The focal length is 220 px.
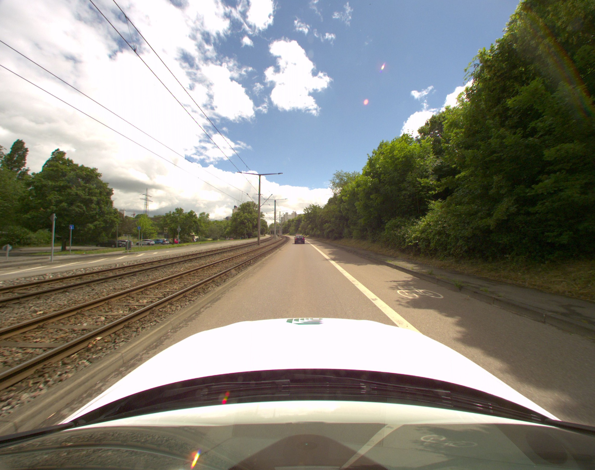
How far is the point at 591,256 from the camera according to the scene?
535 centimetres

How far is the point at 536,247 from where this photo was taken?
6.17 metres

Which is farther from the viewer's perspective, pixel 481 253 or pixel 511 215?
pixel 481 253

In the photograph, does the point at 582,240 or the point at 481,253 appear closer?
the point at 582,240

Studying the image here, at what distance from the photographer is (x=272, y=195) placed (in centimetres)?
3137

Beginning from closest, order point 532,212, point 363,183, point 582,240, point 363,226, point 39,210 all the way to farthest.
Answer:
point 582,240, point 532,212, point 363,183, point 363,226, point 39,210

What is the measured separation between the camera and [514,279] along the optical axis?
20.2 feet

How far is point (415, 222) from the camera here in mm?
12170

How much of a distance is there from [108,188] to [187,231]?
19.8 m

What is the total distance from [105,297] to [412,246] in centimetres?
1304

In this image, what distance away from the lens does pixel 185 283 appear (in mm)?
7345

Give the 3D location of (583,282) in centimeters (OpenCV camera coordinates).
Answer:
(614, 106, 486)

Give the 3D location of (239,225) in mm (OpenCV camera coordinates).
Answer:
(-21281, -2634, 76056)

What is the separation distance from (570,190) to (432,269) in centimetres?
375

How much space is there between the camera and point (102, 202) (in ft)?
92.2

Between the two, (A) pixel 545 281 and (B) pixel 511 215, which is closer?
(A) pixel 545 281

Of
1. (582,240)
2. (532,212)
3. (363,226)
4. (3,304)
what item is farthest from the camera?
(363,226)

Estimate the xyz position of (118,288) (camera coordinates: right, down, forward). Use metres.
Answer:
(-5.37, 1.60, 6.53)

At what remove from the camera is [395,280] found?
7.38 m

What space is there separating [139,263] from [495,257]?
50.8 feet

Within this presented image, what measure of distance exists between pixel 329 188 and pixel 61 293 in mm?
40045

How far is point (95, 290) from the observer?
6456 mm

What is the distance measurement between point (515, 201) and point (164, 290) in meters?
10.3
